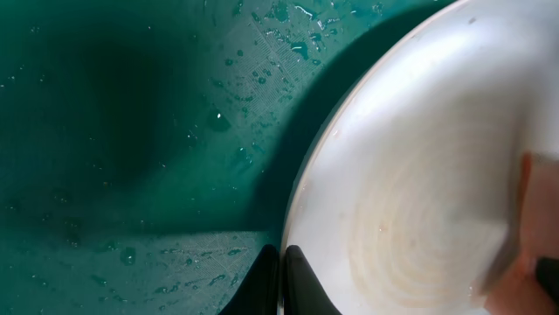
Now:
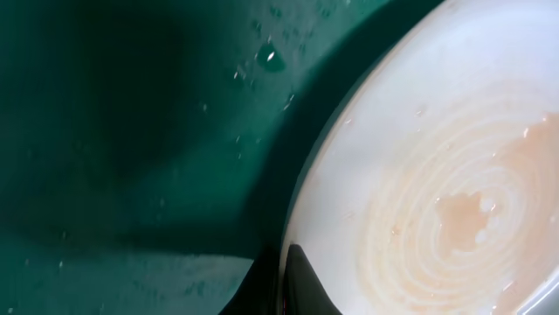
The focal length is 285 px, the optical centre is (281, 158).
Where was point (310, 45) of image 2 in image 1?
[251, 107]
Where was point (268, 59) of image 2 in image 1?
[216, 121]
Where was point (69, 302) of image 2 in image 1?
out of view
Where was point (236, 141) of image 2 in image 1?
[194, 190]
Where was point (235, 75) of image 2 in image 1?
[188, 137]
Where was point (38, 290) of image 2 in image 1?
out of view
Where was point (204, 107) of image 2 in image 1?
[164, 165]
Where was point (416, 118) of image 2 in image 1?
[353, 157]
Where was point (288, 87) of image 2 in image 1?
[236, 142]
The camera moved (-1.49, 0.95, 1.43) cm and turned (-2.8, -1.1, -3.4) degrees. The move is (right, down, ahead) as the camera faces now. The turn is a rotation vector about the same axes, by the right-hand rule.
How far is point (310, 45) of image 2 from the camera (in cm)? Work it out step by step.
Same point in image 1: (251, 107)
Lens distortion: small
With the camera's turn undone = (251, 107) rotated by (2.8, 1.1, 3.4) degrees = (260, 91)
Shift in x = 260 - 310 = -50 px
Pixels from centre = 260 - 281 = -21 px
Depth = (focal length * move right - pixels from centre * move ahead) / shift = (285 * (-1.49) - (-21) * 1.43) / (-50) = (-424.65 - (-30.03)) / (-50) = -394.62 / (-50) = 7.9 cm
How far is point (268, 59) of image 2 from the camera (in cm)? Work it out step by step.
Same point in image 1: (216, 121)
Lens distortion: small
With the camera's turn undone = (216, 121) rotated by (2.8, 1.1, 3.4) degrees = (224, 103)
Shift in x = 224 - 268 = -44 px
Pixels from centre = 224 - 281 = -57 px
Depth = (focal length * move right - pixels from centre * move ahead) / shift = (285 * (-1.49) - (-57) * 1.43) / (-44) = (-424.65 - (-81.51)) / (-44) = -343.14 / (-44) = 7.8 cm
